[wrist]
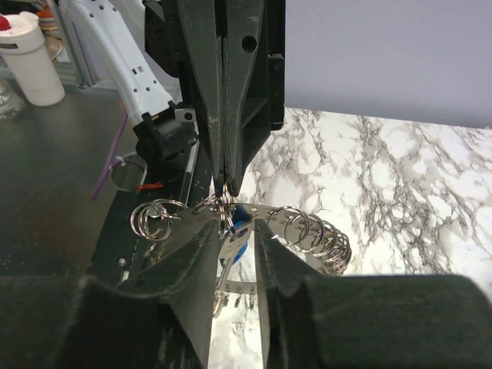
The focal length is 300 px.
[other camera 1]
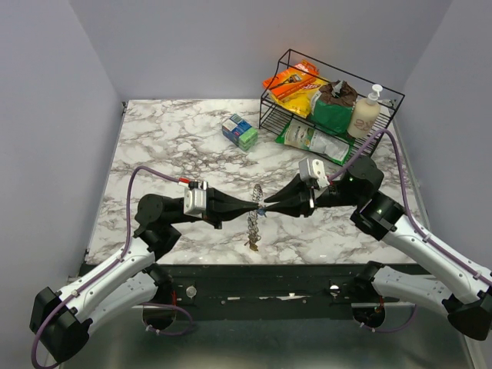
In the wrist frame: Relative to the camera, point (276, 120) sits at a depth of 21.3 centimetres.
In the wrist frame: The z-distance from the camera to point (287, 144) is 66.0 centimetres.
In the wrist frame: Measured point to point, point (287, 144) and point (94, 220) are 40.5 centimetres apart.
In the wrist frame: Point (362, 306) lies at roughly 3.2 centimetres from the camera.
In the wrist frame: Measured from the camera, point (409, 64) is 68.4 centimetres away.
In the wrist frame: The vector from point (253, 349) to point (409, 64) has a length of 67.7 centimetres.
